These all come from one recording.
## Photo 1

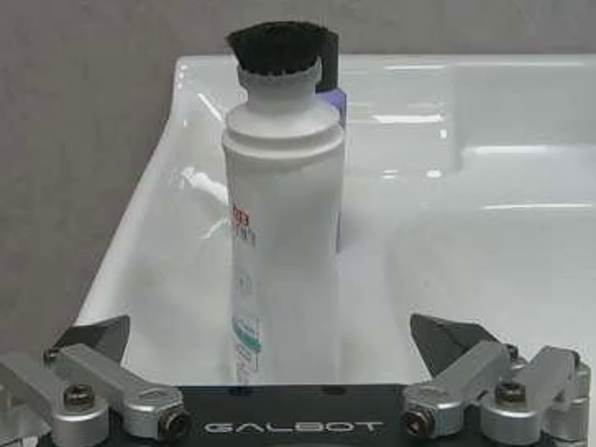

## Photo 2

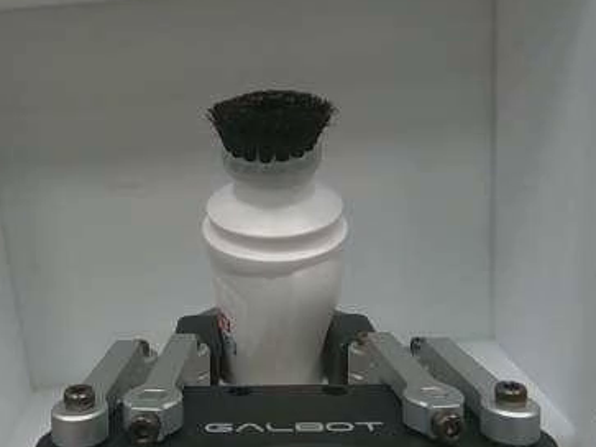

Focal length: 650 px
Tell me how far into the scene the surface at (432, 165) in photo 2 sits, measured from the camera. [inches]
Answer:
About 14.2 inches.
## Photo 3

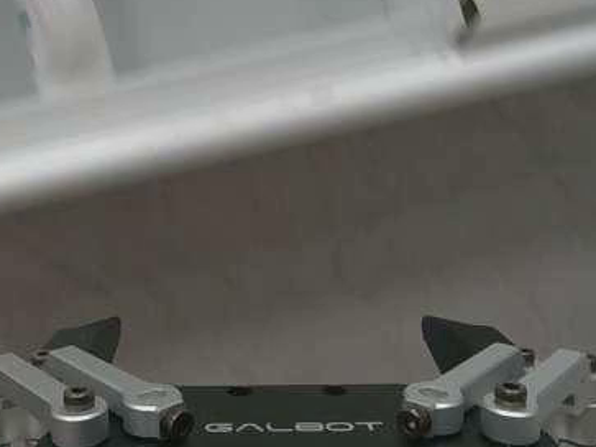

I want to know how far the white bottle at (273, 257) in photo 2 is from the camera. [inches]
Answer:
About 7.3 inches.
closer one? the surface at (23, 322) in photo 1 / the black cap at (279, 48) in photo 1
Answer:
The black cap at (279, 48) in photo 1.
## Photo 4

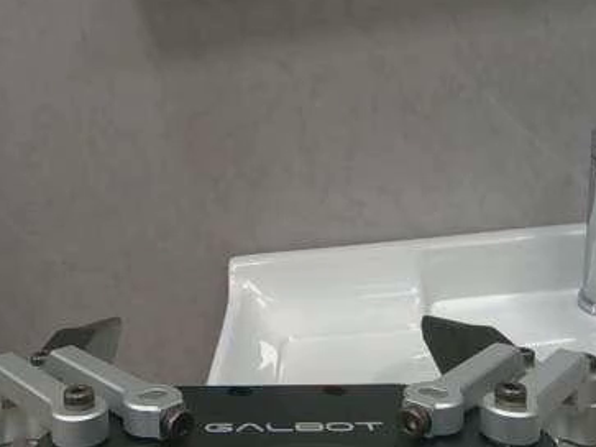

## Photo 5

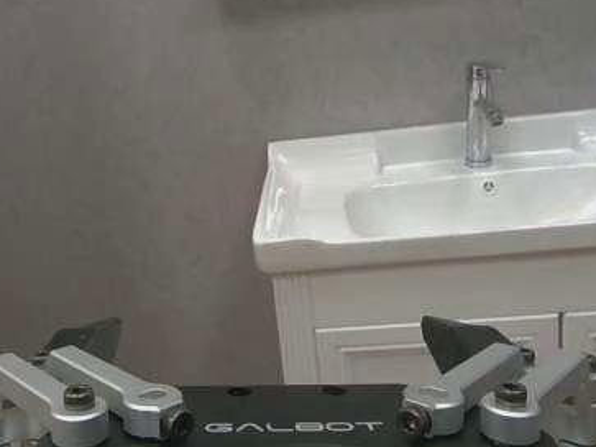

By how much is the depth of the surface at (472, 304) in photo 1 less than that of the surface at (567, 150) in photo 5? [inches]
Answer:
32.3 inches.
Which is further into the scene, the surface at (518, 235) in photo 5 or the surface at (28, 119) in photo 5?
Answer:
The surface at (28, 119) in photo 5.
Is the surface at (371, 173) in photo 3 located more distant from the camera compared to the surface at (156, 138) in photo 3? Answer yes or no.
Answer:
Yes.
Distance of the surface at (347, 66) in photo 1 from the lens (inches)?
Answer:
About 19.4 inches.
